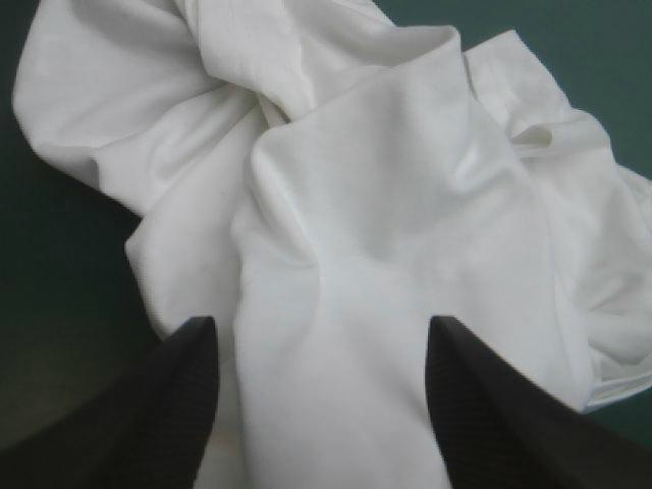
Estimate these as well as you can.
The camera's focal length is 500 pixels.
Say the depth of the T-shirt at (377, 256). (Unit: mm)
About 228 mm.
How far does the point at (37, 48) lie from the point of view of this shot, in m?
About 0.228 m.
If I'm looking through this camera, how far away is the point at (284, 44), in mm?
About 231 mm.
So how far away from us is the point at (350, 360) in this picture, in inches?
About 8.6 in.
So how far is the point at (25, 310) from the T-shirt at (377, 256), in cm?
About 15.6 cm.
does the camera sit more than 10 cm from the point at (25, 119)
Yes.
